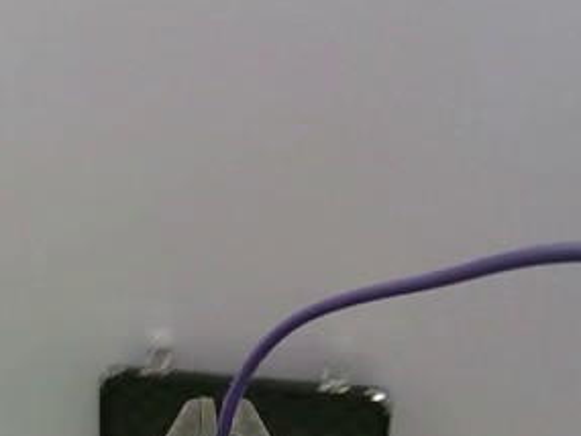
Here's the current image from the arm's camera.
What's the z-distance of the surface at (x=204, y=249) from the camera, in centimetres?
78.8 centimetres
Please report the distance between the lens and the surface at (x=109, y=70). Give it in centimetres.
73.0 centimetres
The surface at (x=353, y=161) is how far from the camera, in centimetres?
74.8 centimetres
